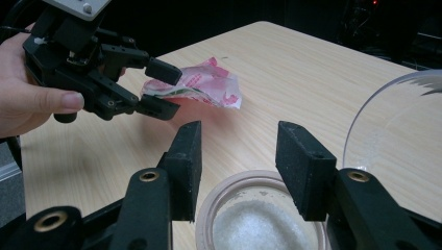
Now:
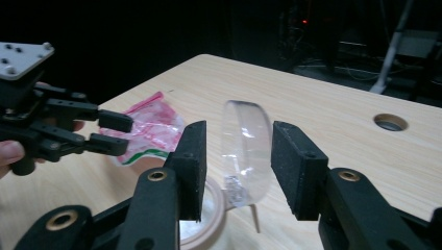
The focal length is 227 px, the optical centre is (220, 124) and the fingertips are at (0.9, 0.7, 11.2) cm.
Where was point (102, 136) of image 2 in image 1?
[155, 99]
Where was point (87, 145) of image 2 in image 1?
[139, 106]
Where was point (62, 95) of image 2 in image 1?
[113, 38]
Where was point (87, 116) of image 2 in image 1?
[136, 63]
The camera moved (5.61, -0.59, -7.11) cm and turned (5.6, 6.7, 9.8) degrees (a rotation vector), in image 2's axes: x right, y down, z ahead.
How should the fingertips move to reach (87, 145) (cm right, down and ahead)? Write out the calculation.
Same point in image 1: (139, 106)
Lens distortion: small
Without the rotation = (139, 106) rotated by (-5.6, -6.7, -9.8) degrees = (108, 145)
Disparity in x = 108 - 87 = 21 px
Pixels from centre = 108 - 220 = -112 px
Depth = (focal length * move right - pixels from centre * move ahead) / disparity = (227 * 5.61 - (-112) * (-7.11)) / 21 = (1273.47 - 796.32) / 21 = 477.15 / 21 = 22.7 cm
Right of the camera ~ -13.5 cm
Down from the camera ~ 2.1 cm
Offset = (right, down, depth) - fingertips = (-13.5, 2.1, 22.7) - (0.9, 0.7, 11.2) = (-14.4, 1.4, 11.5) cm
Would closing now pinch that exact spot? no
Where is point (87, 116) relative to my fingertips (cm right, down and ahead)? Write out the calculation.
Same point in image 1: (136, 63)
Lens distortion: small, but the parallax is too slight for a reliable depth
Estimated depth ~ 27.0 cm
Right of the camera ~ -16.0 cm
Down from the camera ~ -1.0 cm
Offset = (right, down, depth) - fingertips = (-16.0, -1.0, 27.0) - (0.9, 0.7, 11.2) = (-16.9, -1.7, 15.8) cm
Would closing now pinch that exact spot? no
